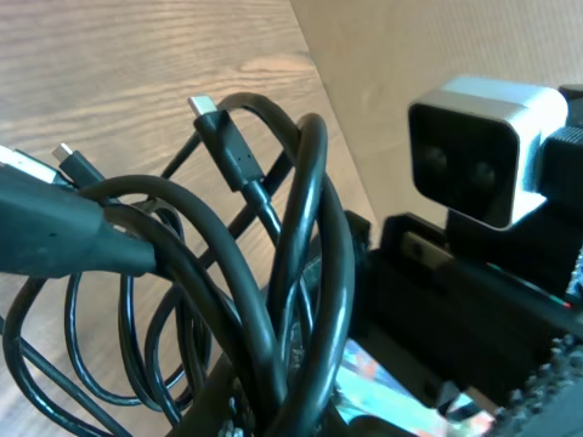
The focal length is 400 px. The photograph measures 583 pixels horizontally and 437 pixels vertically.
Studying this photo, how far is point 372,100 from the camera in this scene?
74.2 centimetres

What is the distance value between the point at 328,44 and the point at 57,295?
2.082 ft

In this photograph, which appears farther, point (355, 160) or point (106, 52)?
point (355, 160)

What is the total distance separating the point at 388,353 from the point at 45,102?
31.3 cm

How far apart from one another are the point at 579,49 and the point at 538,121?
635 millimetres

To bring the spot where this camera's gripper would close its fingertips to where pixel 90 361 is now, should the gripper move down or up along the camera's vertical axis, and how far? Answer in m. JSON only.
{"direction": "down", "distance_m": 0.075}

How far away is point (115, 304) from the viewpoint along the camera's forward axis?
31.9cm

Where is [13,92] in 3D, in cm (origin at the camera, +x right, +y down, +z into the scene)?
(-21.1, -9.6, 28.7)

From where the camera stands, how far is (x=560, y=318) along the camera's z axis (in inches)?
4.91

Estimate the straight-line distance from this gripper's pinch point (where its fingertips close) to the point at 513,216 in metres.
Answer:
0.09

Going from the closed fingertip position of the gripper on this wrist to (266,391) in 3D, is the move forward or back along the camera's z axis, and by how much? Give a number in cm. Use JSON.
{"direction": "back", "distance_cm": 1.9}

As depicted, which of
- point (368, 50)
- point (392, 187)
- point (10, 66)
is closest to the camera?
point (10, 66)

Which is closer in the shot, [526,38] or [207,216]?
[207,216]

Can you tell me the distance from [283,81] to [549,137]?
0.57 meters

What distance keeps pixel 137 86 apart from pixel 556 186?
0.38 meters

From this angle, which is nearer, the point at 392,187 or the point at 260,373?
the point at 260,373

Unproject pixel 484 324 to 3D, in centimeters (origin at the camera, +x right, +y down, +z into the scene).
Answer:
(6.7, 3.7, 14.0)

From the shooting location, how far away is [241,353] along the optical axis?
8.3 centimetres

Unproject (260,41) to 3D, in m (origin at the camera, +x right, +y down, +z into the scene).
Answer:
(-0.049, -0.272, 0.606)

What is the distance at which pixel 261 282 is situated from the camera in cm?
48.3

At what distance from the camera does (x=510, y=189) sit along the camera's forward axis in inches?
4.61

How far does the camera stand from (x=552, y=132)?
112 millimetres

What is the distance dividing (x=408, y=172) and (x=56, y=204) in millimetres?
755

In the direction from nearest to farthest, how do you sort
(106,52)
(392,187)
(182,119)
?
1. (106,52)
2. (182,119)
3. (392,187)

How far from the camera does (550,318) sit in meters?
0.12

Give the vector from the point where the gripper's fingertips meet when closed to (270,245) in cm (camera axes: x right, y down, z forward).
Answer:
(-2.3, 0.2, 41.8)

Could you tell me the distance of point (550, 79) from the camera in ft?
2.04
